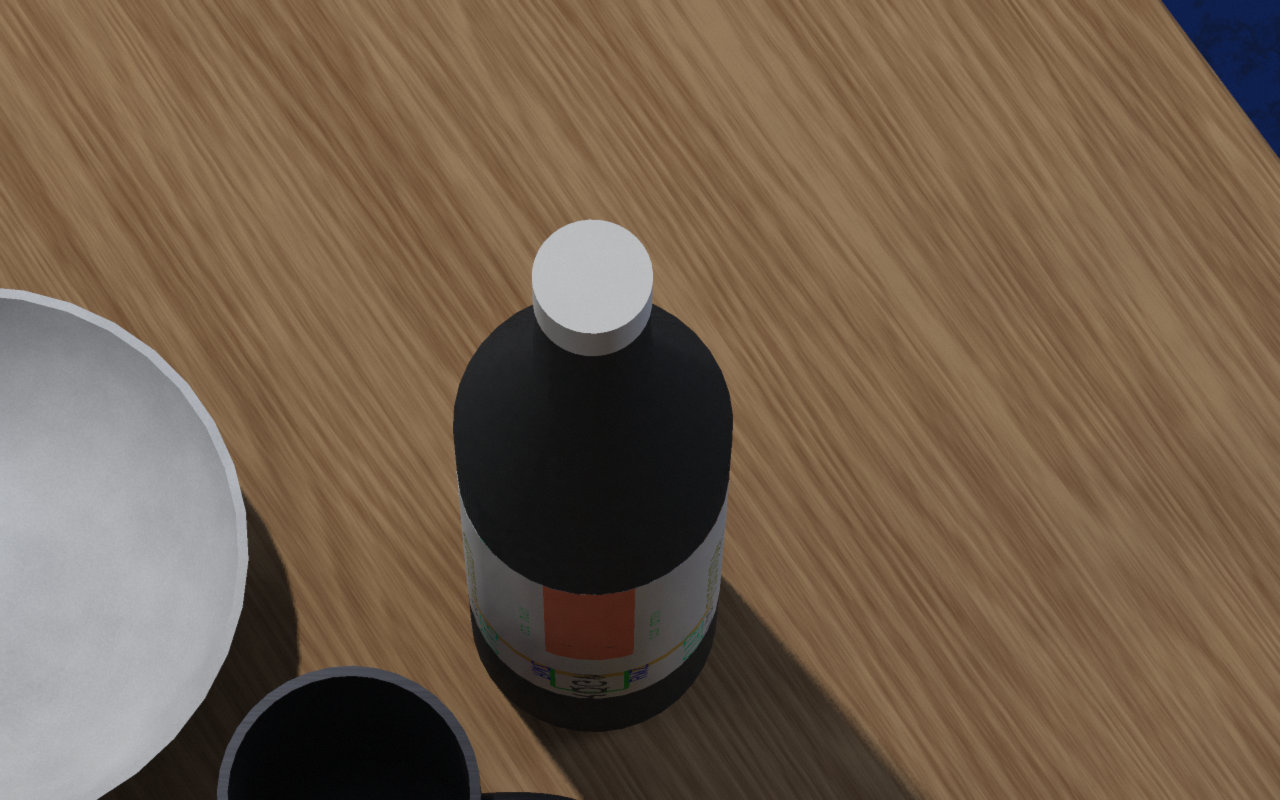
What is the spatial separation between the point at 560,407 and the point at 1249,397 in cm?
33.2

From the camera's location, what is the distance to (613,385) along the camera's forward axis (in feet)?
3.890

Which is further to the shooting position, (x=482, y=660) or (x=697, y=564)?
(x=482, y=660)

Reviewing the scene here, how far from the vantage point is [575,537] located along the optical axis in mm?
1241

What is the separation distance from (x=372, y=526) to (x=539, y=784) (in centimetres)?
9.7

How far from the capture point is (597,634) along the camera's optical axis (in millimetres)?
1319

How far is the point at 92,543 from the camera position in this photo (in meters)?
1.437

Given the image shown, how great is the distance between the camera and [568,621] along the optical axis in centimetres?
130.9

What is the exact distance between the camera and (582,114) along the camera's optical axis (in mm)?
1488

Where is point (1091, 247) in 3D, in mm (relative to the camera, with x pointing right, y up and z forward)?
(143, 48, 1475)

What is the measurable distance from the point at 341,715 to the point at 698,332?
7.22 inches

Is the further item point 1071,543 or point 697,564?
point 1071,543

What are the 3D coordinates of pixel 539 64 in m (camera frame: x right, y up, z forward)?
(-0.032, 0.108, 1.494)

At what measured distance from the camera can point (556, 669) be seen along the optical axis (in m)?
1.360

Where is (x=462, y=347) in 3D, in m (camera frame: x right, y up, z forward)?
(-0.056, 0.017, 1.463)

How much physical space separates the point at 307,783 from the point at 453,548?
0.087 m

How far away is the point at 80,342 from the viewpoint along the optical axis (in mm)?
1424

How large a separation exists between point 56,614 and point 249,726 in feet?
0.425

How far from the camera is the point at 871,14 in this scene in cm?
150.0

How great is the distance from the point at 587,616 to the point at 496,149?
0.232 m
